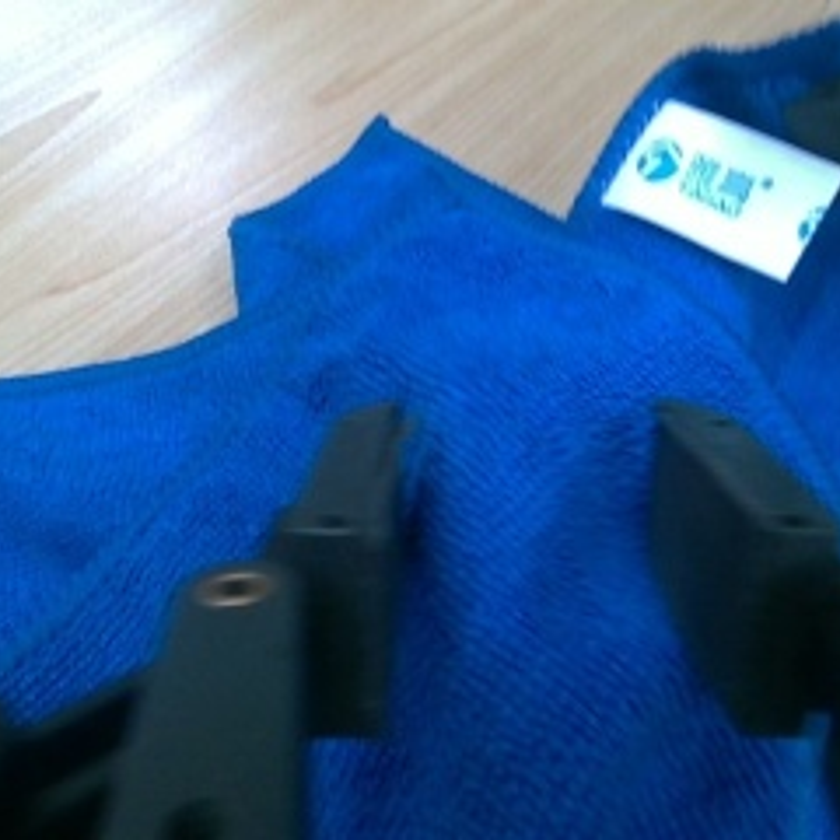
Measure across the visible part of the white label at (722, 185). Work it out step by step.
Actual size ≈ 2.2 cm
Edges: (698, 243), (747, 131)
Apparent size = √((747 - 698)² + (243 - 131)²) = 122 px
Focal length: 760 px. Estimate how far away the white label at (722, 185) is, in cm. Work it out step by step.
Depth = focal length · actual size / apparent size = 760 · 2.2 / 122 = 13.7 cm
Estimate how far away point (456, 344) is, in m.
0.11
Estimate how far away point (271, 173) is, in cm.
20.0
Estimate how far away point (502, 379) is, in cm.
10.3
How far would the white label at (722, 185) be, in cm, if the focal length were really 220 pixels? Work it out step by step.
Depth = focal length · actual size / apparent size = 220 · 2.2 / 122 = 4.0 cm
